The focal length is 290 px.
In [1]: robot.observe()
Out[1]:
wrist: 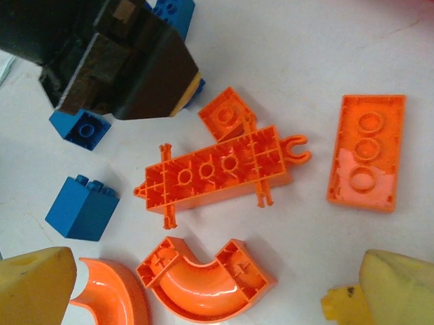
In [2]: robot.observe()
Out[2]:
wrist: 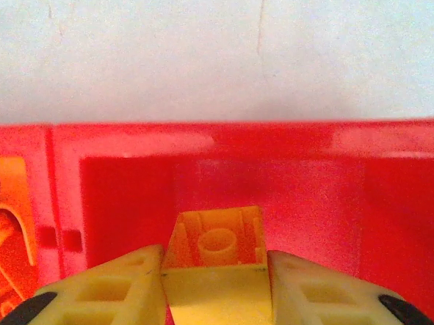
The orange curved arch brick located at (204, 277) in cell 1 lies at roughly 6.8 inches from the camera.
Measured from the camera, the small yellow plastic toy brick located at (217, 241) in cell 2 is 4.0 inches away.
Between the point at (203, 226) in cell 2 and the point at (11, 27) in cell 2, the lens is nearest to the point at (203, 226) in cell 2.
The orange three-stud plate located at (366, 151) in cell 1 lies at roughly 6.2 inches from the camera.
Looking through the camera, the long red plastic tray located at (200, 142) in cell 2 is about 3.1 inches away.
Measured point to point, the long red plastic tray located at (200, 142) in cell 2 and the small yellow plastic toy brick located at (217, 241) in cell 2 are 1.6 inches apart.
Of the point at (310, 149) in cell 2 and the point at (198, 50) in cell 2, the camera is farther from the point at (198, 50) in cell 2.
